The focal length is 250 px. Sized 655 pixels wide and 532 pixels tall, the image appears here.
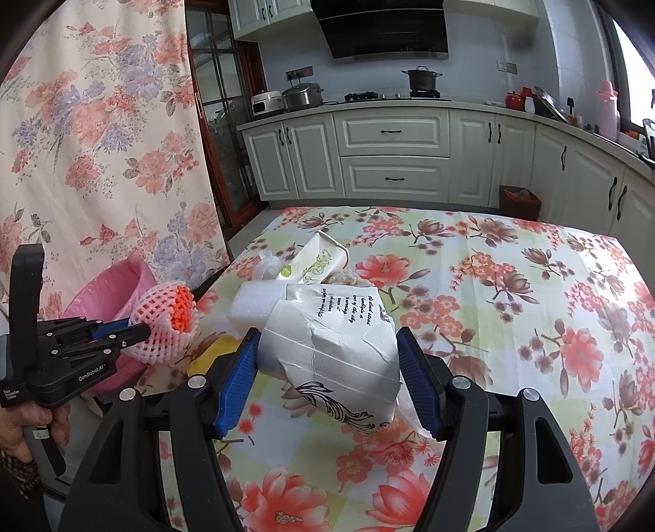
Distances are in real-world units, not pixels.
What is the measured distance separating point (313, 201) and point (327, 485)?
1.904 m

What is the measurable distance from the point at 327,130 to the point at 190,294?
158.4cm

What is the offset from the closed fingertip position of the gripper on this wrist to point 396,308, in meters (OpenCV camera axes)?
(0.076, 0.007, 0.151)

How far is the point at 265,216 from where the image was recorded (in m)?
2.054

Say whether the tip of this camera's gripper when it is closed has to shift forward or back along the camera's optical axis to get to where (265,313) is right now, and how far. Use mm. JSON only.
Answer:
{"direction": "forward", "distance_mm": 94}

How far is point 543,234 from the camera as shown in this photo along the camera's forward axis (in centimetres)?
33.5

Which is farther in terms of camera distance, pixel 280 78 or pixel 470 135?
pixel 280 78

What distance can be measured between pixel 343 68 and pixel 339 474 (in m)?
2.294

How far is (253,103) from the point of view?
5.462 feet

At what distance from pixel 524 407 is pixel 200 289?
2.543 feet

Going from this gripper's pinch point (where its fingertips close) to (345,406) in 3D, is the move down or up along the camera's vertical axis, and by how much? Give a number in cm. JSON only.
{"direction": "down", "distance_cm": 2.1}

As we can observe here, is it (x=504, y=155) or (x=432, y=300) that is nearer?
(x=432, y=300)

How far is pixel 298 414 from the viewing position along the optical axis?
0.202 meters

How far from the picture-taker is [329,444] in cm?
17.6

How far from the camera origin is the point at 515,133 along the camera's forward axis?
104.1 cm

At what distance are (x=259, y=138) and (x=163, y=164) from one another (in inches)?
54.69

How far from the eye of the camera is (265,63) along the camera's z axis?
5.595 feet

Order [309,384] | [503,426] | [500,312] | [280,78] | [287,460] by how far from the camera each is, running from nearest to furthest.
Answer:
[503,426] → [309,384] → [287,460] → [500,312] → [280,78]

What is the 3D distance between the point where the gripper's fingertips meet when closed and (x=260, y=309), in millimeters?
119

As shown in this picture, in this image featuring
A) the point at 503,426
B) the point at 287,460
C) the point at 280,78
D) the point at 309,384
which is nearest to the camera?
the point at 503,426

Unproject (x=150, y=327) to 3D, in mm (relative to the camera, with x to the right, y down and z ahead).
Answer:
(-178, 57, 201)

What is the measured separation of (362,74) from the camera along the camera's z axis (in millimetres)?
1555

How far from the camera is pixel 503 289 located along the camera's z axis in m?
0.266

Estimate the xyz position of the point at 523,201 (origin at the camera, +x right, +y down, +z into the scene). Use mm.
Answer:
(1112, -392, 1087)

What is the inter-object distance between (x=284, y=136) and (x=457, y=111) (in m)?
1.177

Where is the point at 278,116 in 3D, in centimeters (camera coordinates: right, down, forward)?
(-35.6, -109.1, 152.1)
